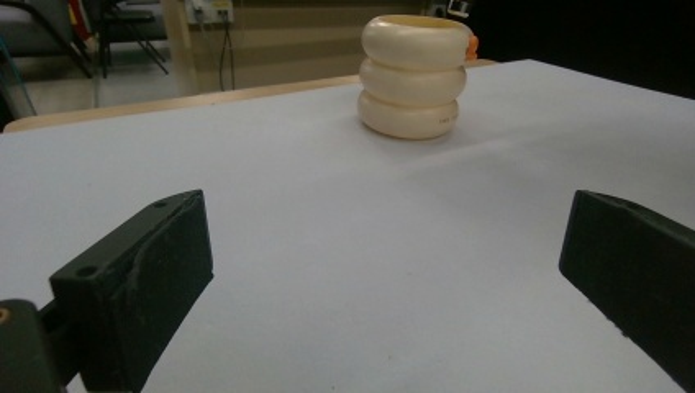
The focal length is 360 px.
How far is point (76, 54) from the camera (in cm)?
269.2
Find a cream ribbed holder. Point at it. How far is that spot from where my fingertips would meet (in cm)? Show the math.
Where the fingertips would meet: pixel (379, 203), depth ≈ 11.2 cm
Cream ribbed holder: pixel (410, 77), depth ≈ 30.8 cm
Ahead = object depth − fingertip depth = 30.8 − 11.2 = 19.6 cm
Right of the fingertips ≈ 4.5 cm
Down from the fingertips ≈ -10.5 cm
Distance = √(ahead² + right² + down²) = √(19.6² + 4.5² + (-10.5)²) = 22.7 cm
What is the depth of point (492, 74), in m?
0.567
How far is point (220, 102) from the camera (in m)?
0.447
